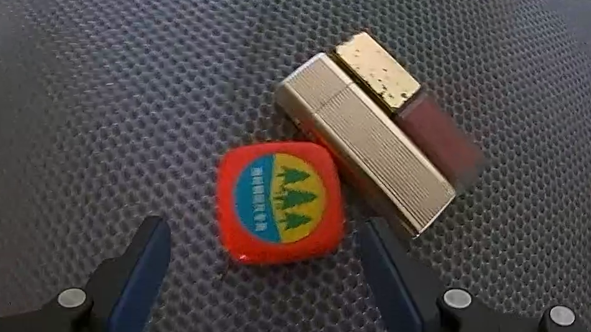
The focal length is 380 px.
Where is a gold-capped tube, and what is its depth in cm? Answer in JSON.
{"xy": [406, 98], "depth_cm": 15.6}
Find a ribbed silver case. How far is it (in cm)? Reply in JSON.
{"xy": [364, 145], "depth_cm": 14.6}
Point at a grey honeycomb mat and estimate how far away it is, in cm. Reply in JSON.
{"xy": [84, 64], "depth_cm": 17.0}
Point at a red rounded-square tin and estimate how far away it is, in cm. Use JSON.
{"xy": [277, 202], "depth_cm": 13.7}
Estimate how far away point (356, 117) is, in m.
0.151
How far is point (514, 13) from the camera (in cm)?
20.4
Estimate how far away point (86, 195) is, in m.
0.146
